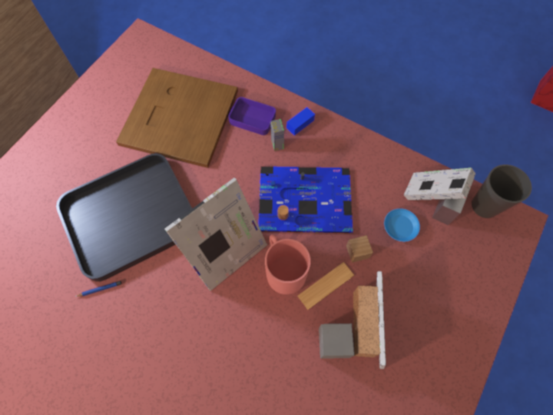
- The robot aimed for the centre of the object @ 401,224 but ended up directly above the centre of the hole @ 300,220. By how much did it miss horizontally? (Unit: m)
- Around 0.21 m
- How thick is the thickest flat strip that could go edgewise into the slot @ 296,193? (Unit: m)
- Around 0.03 m
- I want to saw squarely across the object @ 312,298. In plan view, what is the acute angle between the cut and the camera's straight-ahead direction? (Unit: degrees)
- Around 36 degrees
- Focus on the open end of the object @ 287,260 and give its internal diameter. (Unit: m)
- Around 0.08 m
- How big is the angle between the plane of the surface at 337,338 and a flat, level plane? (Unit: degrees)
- Around 0 degrees
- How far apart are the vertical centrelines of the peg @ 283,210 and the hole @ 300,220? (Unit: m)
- Around 0.04 m
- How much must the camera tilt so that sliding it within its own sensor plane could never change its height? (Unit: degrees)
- Around 24 degrees
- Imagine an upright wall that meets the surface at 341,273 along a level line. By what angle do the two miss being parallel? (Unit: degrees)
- Around 90 degrees
